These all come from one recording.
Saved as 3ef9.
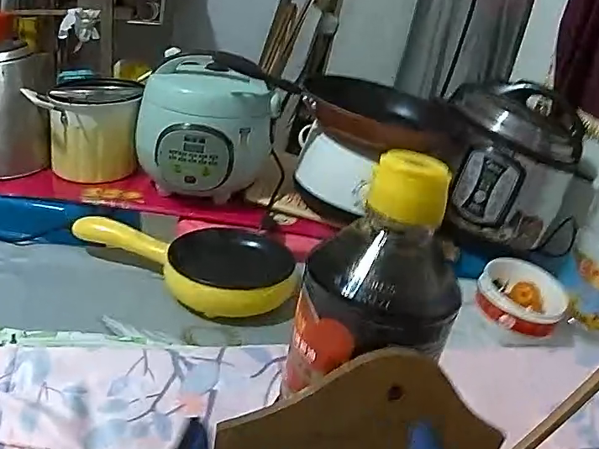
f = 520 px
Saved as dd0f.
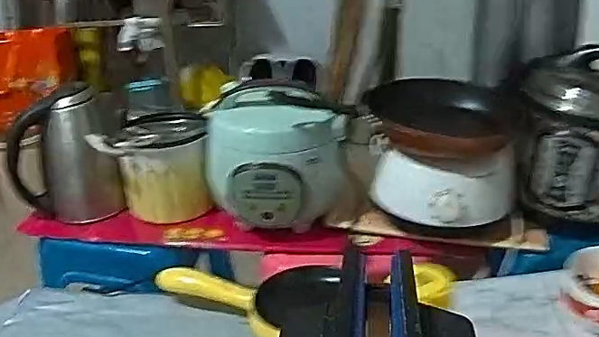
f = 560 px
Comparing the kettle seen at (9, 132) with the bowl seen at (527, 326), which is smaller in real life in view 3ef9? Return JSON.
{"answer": "bowl"}

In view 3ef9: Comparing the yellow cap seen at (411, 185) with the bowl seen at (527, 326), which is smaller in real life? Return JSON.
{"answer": "yellow cap"}

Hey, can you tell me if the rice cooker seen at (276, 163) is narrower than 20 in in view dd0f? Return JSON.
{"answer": true}

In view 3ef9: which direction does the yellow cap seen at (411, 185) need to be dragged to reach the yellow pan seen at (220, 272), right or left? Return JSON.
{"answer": "left"}

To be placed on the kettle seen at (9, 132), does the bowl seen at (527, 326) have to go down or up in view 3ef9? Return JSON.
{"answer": "up"}

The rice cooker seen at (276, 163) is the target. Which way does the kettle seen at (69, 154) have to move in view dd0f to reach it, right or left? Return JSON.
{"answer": "right"}

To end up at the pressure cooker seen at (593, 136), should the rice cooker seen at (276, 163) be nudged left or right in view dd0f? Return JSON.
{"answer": "right"}

